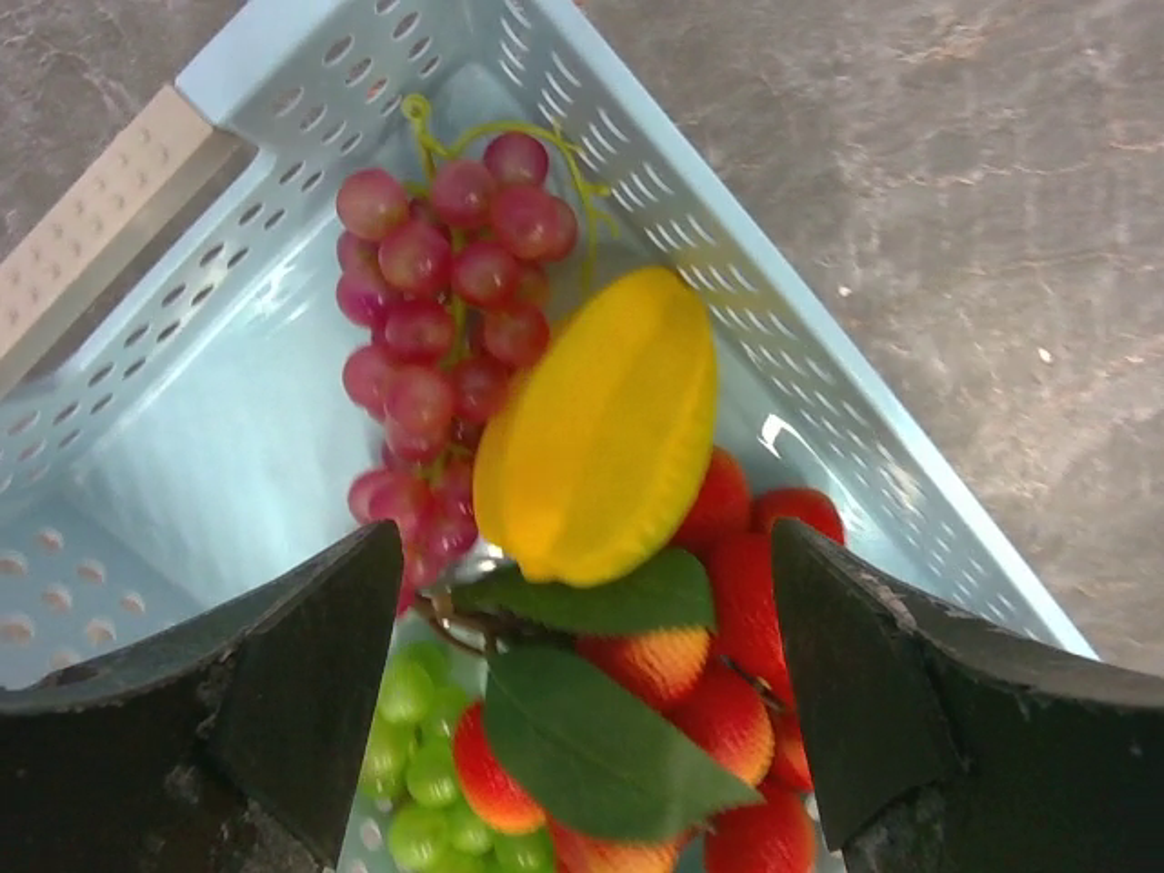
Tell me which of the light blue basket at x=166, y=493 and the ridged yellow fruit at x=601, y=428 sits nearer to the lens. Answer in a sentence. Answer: Of the two, the light blue basket at x=166, y=493 and the ridged yellow fruit at x=601, y=428, the one nearest the camera is the ridged yellow fruit.
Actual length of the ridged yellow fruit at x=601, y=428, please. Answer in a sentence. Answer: The overall length of the ridged yellow fruit at x=601, y=428 works out to 8.5 cm.
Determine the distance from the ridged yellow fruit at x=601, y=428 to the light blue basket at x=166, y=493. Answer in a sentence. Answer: Going straight from the ridged yellow fruit at x=601, y=428 to the light blue basket at x=166, y=493 covers 15.2 cm.
